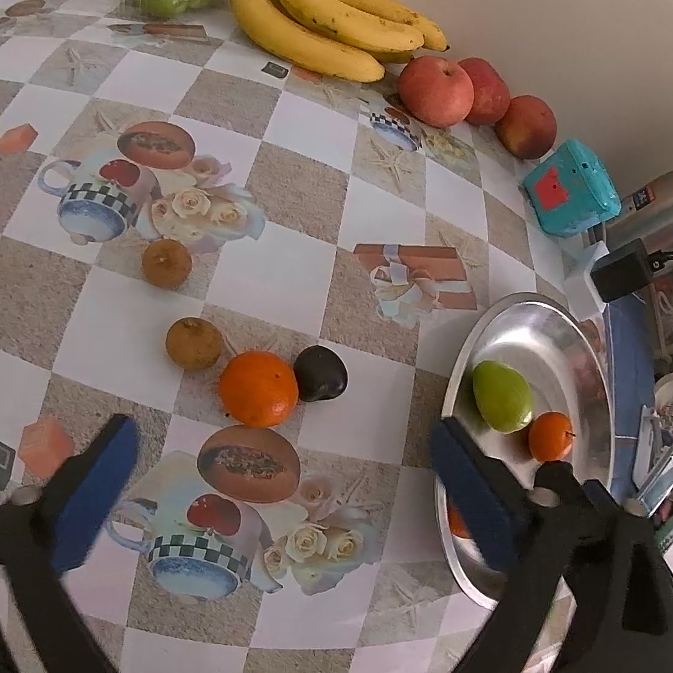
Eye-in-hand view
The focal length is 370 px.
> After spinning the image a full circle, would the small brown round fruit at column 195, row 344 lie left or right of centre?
left
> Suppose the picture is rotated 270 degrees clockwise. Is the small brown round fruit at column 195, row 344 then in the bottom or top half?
bottom
